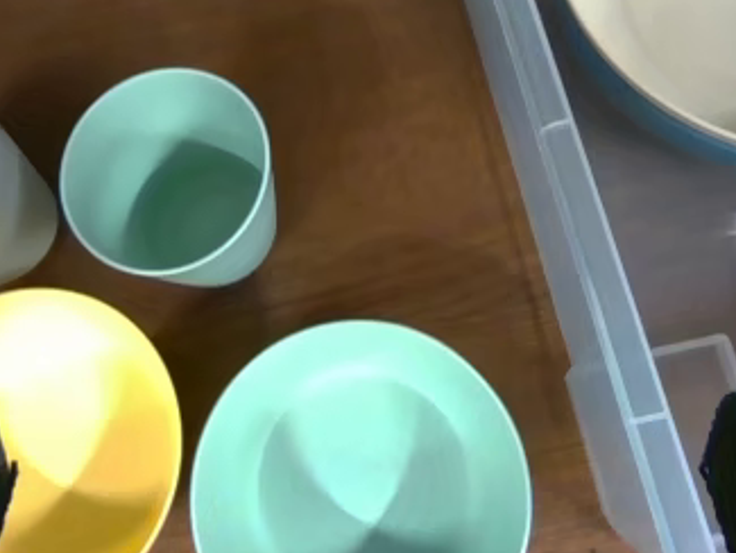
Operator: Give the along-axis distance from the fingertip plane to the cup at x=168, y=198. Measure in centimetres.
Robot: Approximately 22.9 centimetres.
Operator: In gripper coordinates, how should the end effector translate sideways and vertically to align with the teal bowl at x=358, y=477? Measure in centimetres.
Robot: Move the gripper 0.2 centimetres to the left and 17.1 centimetres down.
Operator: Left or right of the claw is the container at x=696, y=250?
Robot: Right.
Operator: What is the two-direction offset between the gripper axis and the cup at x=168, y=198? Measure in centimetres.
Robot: Aligning the claw with the cup at x=168, y=198 in the tool frame takes 9.0 centimetres to the left and 8.6 centimetres down.
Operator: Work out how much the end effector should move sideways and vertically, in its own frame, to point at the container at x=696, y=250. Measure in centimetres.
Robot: In the tool frame, pointing the fingers straight at the container at x=696, y=250 calls for a shift of 14.9 centimetres to the right and 10.2 centimetres down.
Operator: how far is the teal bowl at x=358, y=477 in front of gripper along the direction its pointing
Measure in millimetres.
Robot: 146 millimetres from the fingertips.
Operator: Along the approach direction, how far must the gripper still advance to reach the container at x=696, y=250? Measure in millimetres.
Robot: About 210 millimetres.
